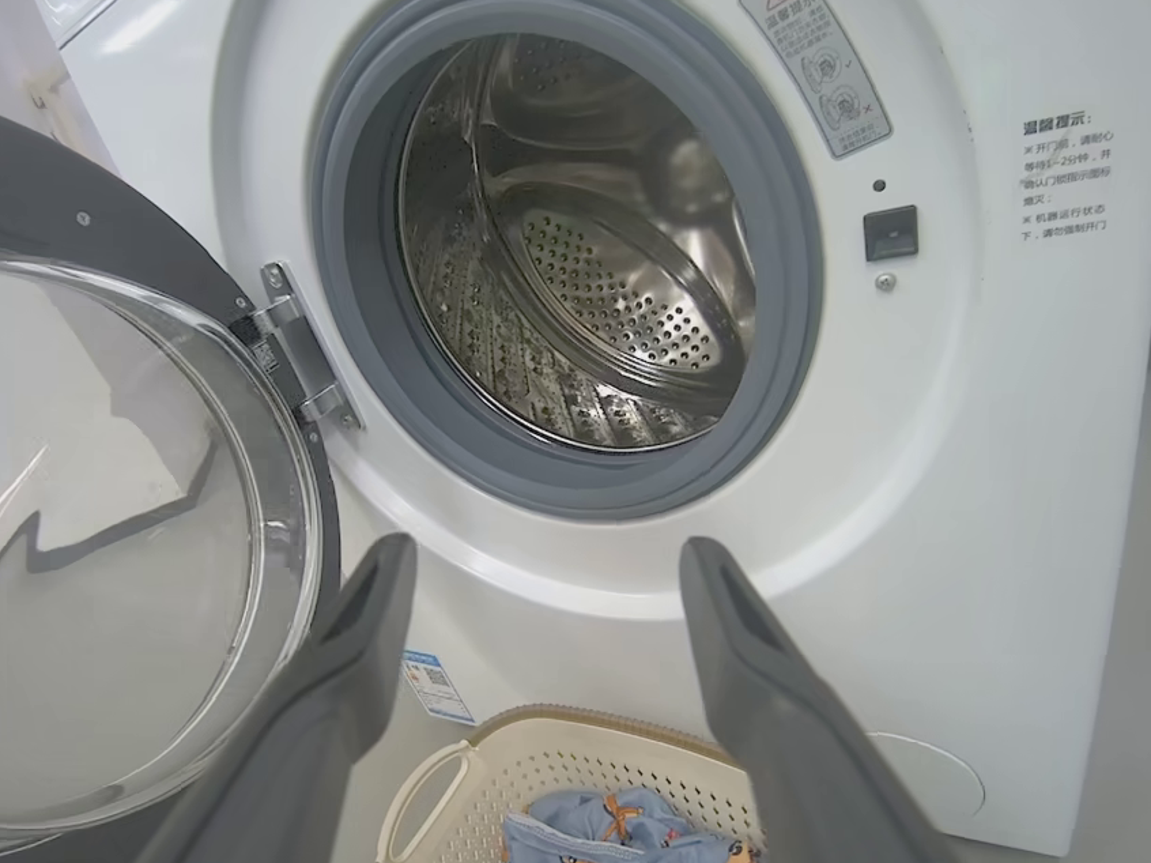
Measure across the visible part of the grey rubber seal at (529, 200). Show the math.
Physical span ~ 30.9 cm
Edges: (364, 35), (767, 438)
Span in pixels = sqrt((767 - 364)**2 + (438 - 35)**2) = 570 px
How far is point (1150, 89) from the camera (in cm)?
21.0
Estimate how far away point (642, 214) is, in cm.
64.9
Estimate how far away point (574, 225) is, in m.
0.682
